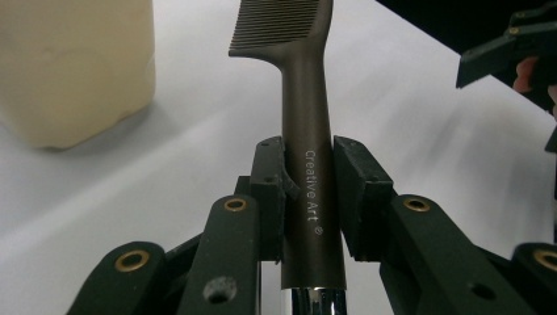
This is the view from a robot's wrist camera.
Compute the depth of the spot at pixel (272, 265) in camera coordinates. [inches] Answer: 6.5 inches
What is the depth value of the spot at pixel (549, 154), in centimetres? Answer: 32.2 centimetres
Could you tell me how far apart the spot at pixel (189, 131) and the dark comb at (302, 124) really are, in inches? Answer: 4.9 inches
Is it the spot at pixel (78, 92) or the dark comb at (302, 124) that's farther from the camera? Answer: The spot at pixel (78, 92)
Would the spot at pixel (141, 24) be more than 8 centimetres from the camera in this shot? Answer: Yes
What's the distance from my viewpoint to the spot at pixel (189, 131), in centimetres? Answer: 20.0 centimetres
